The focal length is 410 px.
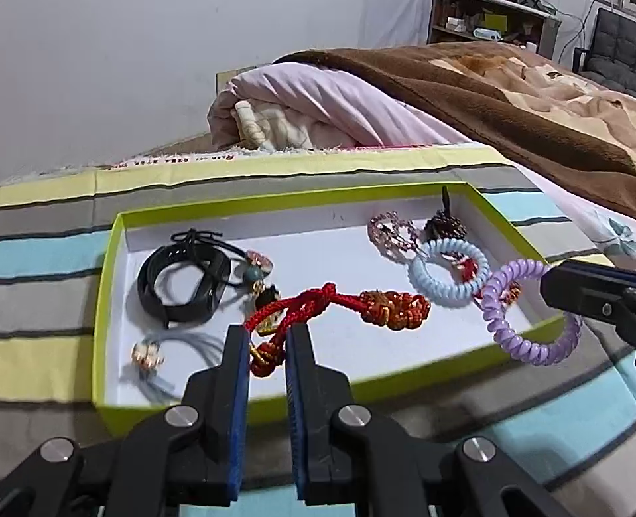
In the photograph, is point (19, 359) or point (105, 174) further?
point (105, 174)

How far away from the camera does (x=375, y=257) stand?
0.950ft

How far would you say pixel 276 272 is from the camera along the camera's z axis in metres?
0.269

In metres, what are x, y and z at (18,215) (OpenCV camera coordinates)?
(-0.258, -0.034, 0.284)

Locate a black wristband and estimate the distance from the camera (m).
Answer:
[183, 283], 0.251 m

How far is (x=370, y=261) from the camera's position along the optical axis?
285mm

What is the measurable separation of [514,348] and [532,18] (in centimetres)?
240.2

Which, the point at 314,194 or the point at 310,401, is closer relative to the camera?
the point at 310,401

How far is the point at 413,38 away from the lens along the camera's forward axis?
6.685 feet

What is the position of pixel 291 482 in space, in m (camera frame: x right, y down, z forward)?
(-0.009, 0.102, 0.166)

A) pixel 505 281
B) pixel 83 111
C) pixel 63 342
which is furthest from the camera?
pixel 83 111

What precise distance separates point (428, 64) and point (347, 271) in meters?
0.581

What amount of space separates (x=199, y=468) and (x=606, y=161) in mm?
788

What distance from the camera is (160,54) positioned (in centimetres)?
107.5

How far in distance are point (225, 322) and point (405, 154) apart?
280 millimetres

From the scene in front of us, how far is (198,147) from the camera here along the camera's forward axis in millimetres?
1378

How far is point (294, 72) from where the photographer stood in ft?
2.033

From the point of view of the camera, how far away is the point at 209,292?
0.738 ft
